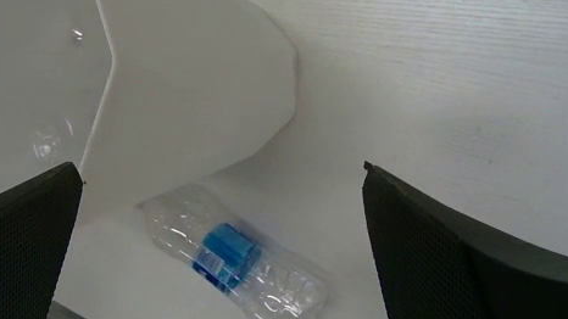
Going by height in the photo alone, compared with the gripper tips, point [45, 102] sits higher.
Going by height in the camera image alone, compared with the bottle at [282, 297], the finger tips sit higher.
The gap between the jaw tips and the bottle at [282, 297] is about 14 inches.
